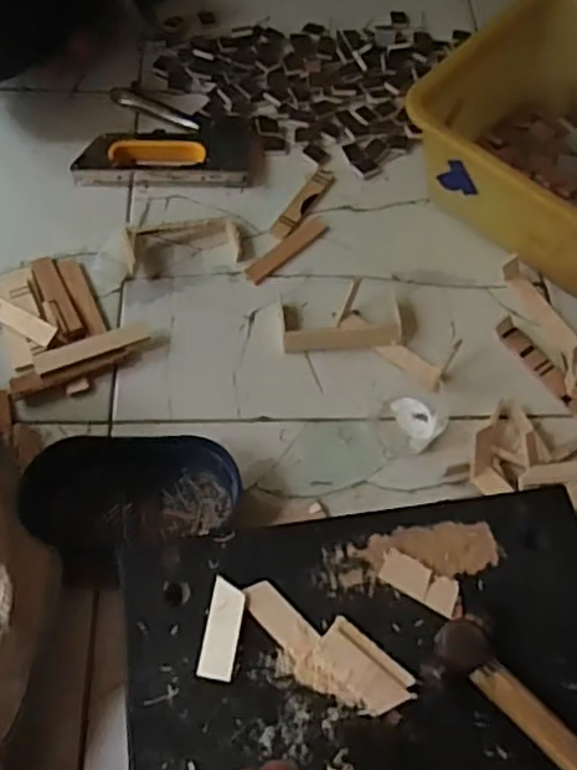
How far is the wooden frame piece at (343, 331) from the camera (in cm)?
68.1
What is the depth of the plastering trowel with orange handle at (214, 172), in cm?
77.9
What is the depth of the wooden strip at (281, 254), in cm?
73.8
